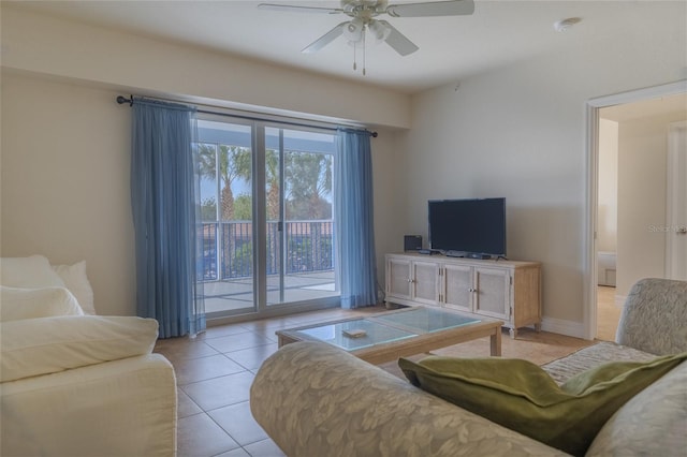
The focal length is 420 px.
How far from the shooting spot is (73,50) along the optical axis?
3.39 metres

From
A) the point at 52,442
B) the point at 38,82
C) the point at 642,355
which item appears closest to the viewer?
the point at 52,442

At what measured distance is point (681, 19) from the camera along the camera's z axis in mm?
3195

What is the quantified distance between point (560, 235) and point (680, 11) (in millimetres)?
1944

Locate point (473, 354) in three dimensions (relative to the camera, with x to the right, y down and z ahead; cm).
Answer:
(104, 101, 340)

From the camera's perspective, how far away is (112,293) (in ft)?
12.6

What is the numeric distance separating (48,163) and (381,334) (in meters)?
3.07

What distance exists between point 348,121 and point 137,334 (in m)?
4.08

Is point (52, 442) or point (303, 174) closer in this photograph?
point (52, 442)

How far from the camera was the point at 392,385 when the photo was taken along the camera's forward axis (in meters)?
0.93

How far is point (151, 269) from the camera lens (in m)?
3.84

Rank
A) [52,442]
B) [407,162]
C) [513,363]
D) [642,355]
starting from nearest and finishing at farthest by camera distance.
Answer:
[513,363] < [52,442] < [642,355] < [407,162]

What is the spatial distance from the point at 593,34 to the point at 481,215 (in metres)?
1.83

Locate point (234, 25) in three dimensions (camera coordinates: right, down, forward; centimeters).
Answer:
(-88, -164, 341)

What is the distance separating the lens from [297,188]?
5.00m

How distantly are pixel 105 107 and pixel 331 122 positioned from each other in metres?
2.38

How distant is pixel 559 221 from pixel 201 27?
361cm

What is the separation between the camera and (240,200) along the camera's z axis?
15.0ft

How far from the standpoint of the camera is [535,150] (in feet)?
13.8

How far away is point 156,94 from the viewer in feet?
12.7

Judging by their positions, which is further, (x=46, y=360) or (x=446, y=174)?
(x=446, y=174)

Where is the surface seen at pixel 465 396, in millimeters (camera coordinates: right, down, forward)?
(247, 340, 859)

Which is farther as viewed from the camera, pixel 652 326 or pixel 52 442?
pixel 652 326
